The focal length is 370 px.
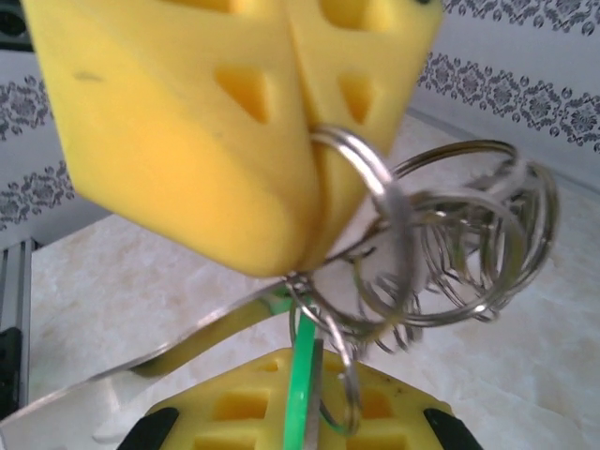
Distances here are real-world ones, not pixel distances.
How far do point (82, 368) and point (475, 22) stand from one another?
70.9 centimetres

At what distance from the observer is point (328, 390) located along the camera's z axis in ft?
0.232

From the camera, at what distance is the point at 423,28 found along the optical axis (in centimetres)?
4.9

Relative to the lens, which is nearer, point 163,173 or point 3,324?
point 163,173

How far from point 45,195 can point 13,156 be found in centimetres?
8.1

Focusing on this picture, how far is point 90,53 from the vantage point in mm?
35

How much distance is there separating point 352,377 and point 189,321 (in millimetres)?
421

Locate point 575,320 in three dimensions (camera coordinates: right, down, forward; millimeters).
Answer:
(274, 91, 363)

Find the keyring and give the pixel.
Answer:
(380, 183)

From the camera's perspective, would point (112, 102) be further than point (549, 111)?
No

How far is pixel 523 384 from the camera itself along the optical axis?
1.089 feet

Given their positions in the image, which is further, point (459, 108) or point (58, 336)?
point (459, 108)

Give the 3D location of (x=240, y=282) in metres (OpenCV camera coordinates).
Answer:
(-0.079, 0.071, 0.487)

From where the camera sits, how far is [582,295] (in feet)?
1.246

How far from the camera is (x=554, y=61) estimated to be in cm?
46.8

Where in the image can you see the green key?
(302,368)

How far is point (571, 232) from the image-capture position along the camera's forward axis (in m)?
0.438

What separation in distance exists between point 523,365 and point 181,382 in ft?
1.140

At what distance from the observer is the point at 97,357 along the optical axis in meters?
0.446
